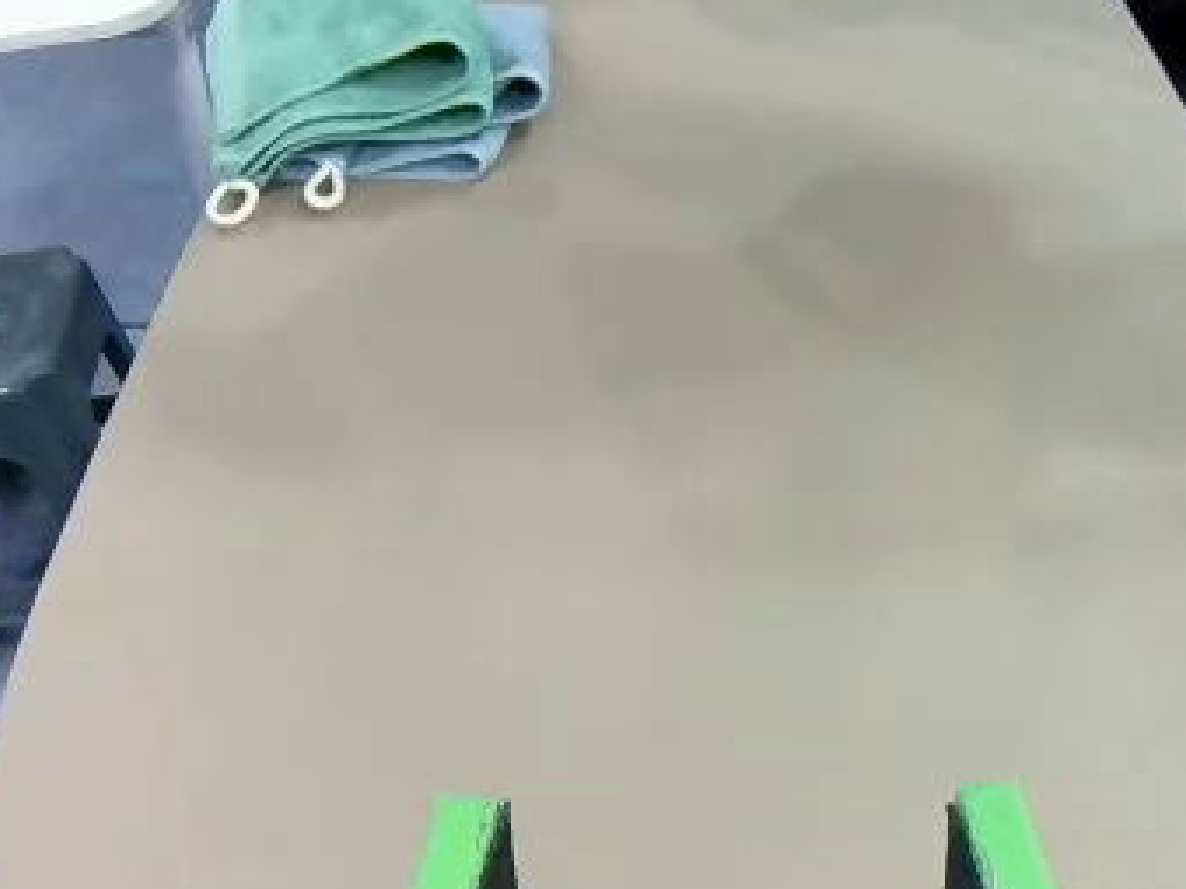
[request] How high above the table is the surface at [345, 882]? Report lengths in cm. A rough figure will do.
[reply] 0
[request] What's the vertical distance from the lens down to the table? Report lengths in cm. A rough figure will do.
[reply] 40
